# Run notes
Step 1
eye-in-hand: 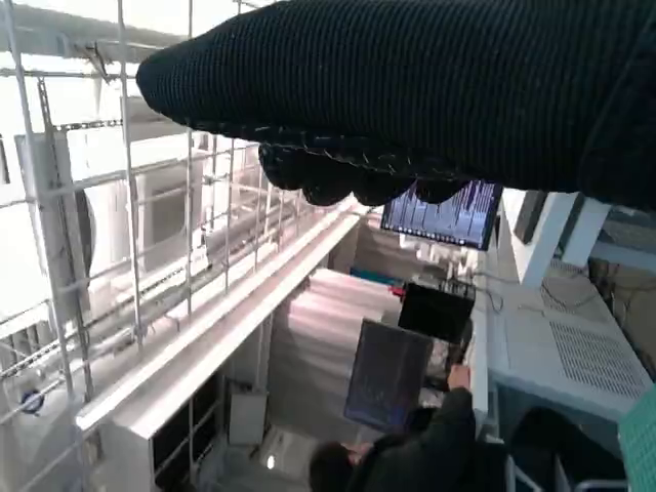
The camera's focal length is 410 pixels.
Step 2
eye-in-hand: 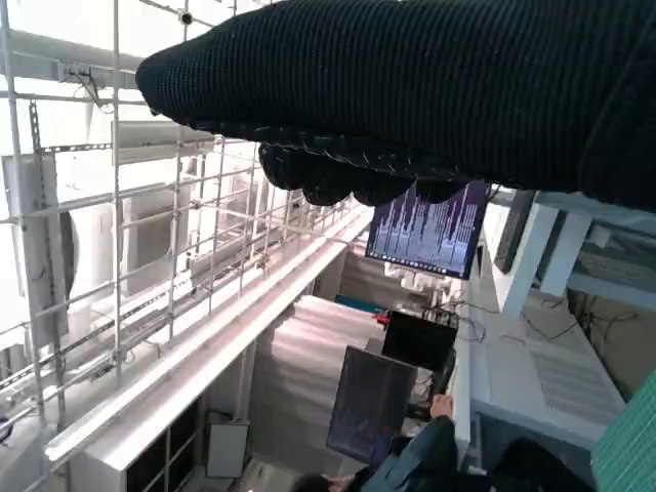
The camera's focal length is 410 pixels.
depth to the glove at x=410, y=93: 5.8 centimetres.
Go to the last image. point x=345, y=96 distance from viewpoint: 6.2 centimetres.
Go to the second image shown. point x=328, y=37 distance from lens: 6.0 centimetres.
